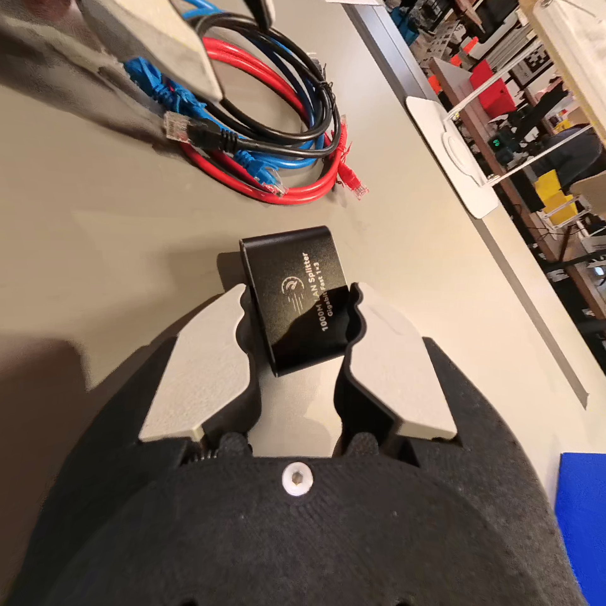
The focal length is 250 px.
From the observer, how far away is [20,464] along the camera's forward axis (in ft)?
0.30

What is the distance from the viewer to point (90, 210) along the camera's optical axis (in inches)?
5.03

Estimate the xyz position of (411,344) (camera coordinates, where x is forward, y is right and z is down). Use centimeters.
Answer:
(8.8, 3.7, 1.4)

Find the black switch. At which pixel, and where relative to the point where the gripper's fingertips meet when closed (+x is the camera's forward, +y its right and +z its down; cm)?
(295, 295), offset (-1.0, -0.3, 0.5)

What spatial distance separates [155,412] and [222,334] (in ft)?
0.11

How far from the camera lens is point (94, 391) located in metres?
0.11

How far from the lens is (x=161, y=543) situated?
4.2cm

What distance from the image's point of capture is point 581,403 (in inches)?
15.43

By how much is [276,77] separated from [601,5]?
0.44 metres

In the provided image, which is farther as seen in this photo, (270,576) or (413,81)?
(413,81)

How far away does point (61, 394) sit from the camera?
10.2cm

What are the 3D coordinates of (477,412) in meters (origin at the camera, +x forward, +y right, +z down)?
(0.066, 0.045, 0.028)

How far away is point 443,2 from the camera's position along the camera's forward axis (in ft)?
14.19

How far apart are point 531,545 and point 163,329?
0.464 feet

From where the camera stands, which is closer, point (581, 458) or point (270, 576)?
point (270, 576)

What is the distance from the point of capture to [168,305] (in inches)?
5.23

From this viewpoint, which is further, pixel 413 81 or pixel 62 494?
pixel 413 81

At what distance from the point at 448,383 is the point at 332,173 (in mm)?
202
